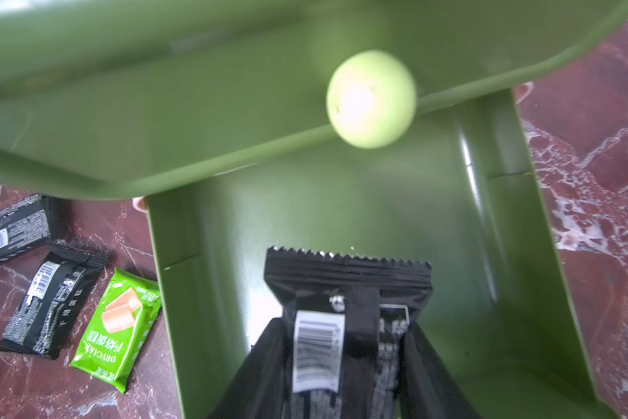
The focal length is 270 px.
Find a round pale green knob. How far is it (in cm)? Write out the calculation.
Location: (372, 92)
Endpoints: (326, 108), (415, 90)
Span in pixels = √((415 − 326)² + (108 − 90)²) = 91 px
Physical span ≈ 2.3 cm
Depth = focal length × physical span / span in pixels = 270 × 2.3 / 91 = 6.8 cm
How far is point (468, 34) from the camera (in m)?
0.073
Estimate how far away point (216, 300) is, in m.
0.160
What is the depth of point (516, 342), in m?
0.174
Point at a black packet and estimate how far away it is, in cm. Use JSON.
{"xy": [37, 330], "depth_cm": 21.3}
